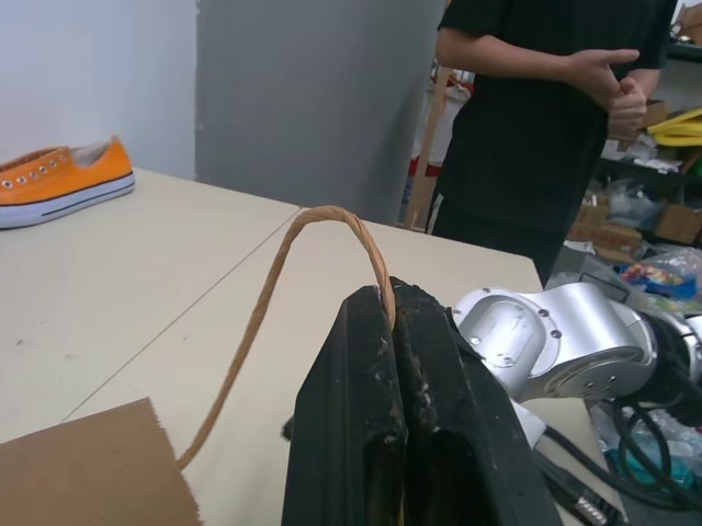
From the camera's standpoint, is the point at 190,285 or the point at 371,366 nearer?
the point at 371,366

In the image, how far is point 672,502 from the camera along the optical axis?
286 mm

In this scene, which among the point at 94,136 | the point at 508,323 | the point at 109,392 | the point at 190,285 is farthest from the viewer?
the point at 94,136

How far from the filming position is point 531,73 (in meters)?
0.81

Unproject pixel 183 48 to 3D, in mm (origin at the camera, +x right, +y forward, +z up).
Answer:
(-351, 899, 455)

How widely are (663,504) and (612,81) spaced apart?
0.75m

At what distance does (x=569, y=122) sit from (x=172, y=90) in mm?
804

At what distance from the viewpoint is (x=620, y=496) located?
305mm

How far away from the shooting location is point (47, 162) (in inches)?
21.69

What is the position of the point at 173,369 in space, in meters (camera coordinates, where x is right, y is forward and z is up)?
(-0.143, 0.350, -0.083)

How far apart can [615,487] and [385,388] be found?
330mm

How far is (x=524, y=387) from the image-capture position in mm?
227

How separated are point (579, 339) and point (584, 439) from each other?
0.530 feet

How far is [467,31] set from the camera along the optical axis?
83.1cm

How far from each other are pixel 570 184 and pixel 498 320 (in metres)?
0.79

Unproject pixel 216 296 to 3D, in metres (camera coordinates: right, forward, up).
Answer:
(-0.141, 0.453, -0.031)

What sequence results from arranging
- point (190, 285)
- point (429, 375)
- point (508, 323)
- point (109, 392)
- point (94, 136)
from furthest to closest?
point (94, 136)
point (190, 285)
point (109, 392)
point (508, 323)
point (429, 375)

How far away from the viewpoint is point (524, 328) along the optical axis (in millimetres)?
225

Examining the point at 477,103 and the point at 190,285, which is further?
the point at 477,103

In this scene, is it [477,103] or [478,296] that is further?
[477,103]

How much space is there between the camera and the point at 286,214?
0.69 m

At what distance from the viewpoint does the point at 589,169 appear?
35.72 inches

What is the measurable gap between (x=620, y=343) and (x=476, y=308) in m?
0.08
